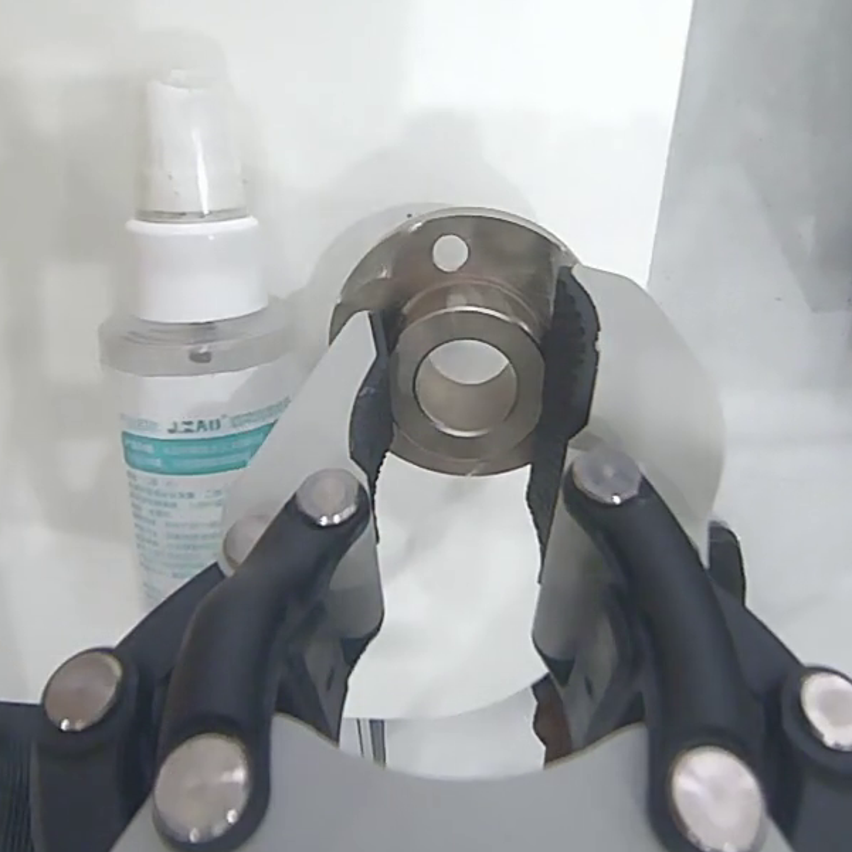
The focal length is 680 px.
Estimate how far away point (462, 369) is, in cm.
12.2
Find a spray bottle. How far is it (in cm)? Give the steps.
Pixel: (200, 362)
Opposite edges: (99, 350), (289, 317)
Apparent span = √((289 − 99)² + (350 − 317)²) = 193 px
True span ≈ 3.8 cm
Distance from the camera = focal length × true span / apparent span = 680 × 3.8 / 193 = 13.4 cm
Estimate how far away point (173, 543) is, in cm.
13.9
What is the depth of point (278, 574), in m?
0.078
